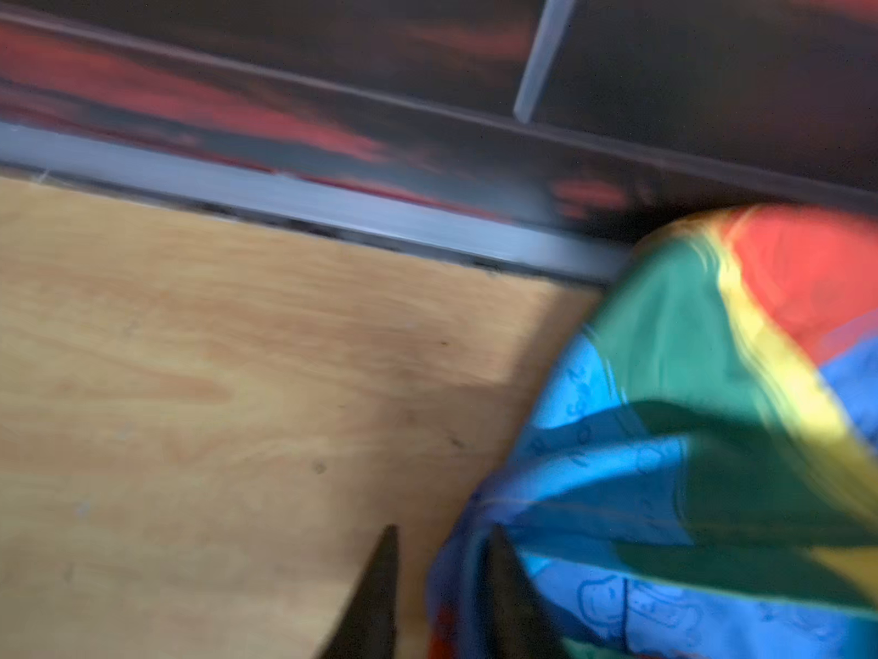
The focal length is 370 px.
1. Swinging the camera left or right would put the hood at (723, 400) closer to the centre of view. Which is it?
Right.
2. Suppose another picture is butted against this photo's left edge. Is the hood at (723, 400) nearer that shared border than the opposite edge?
No.
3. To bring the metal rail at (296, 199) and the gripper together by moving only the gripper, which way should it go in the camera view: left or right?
Left.
